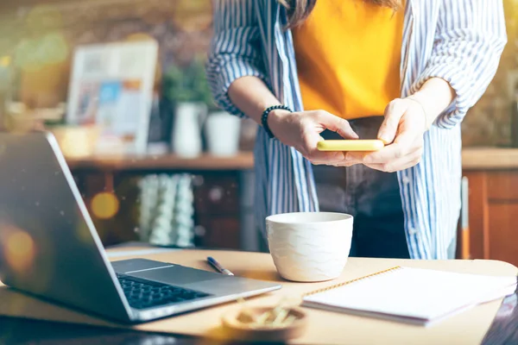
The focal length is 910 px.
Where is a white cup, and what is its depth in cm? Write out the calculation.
Position in the image: (309, 244)
Opposite edges: (268, 244), (350, 244)
Apparent size = 350 - 268 = 82 px
Real size ~ 11.7 cm
Distance = focal length * real size / apparent size = 910 * 11.7 / 82 = 129.8 cm
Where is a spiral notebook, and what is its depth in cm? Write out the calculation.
Position in the image: (411, 294)
Opposite edges: (304, 299), (514, 289)
Apparent size = sqrt((514 - 304)**2 + (299 - 289)**2) = 210 px
Real size ~ 28.1 cm
Distance = focal length * real size / apparent size = 910 * 28.1 / 210 = 121.8 cm
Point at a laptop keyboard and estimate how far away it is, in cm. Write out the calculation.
Position in the image: (154, 292)
Opposite edges: (123, 289), (209, 295)
Apparent size = sqrt((209 - 123)**2 + (295 - 289)**2) = 86 px
Real size ~ 11.7 cm
Distance = focal length * real size / apparent size = 910 * 11.7 / 86 = 123.8 cm
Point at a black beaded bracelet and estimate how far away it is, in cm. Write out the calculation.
Position in the image: (266, 117)
Opposite edges: (264, 129), (278, 105)
Apparent size = sqrt((278 - 264)**2 + (129 - 105)**2) = 28 px
Real size ~ 5.3 cm
Distance = focal length * real size / apparent size = 910 * 5.3 / 28 = 172.2 cm
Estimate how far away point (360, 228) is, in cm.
176.2
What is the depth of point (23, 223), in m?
1.231
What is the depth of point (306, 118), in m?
1.537
